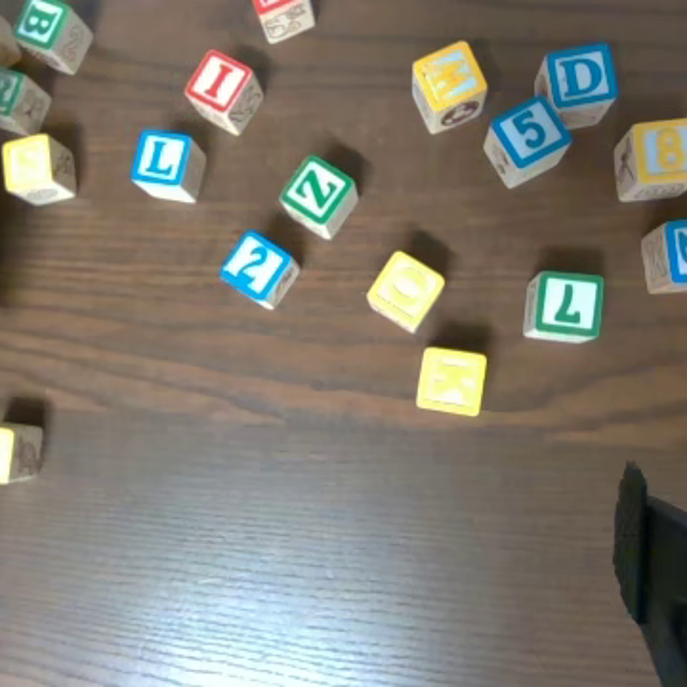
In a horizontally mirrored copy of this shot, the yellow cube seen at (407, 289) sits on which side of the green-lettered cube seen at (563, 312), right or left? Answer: right
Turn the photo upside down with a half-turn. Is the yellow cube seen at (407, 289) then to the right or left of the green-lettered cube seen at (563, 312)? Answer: right
